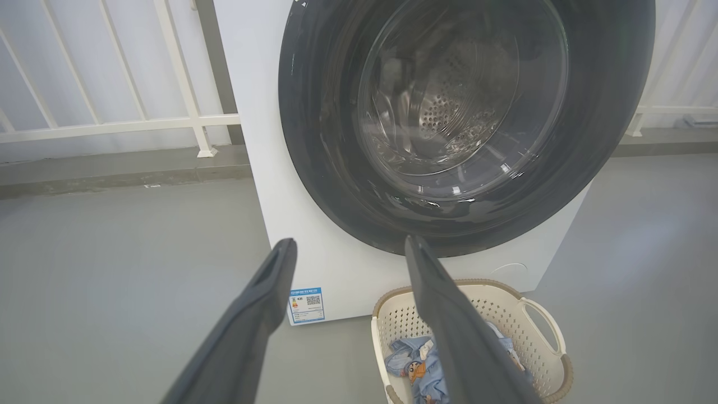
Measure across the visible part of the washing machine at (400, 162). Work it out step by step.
True span ≈ 51.7 cm
Edges: (250, 162), (604, 162)
Apparent span = 604 − 250 = 354 px
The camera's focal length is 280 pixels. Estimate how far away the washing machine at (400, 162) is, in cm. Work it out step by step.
Distance from the camera = focal length × true span / apparent span = 280 × 51.7 / 354 = 40.9 cm
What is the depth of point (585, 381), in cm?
49.9
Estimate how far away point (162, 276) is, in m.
0.70
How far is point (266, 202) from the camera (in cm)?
42.1
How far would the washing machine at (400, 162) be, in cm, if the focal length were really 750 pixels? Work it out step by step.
Distance from the camera = focal length × true span / apparent span = 750 × 51.7 / 354 = 109.5 cm
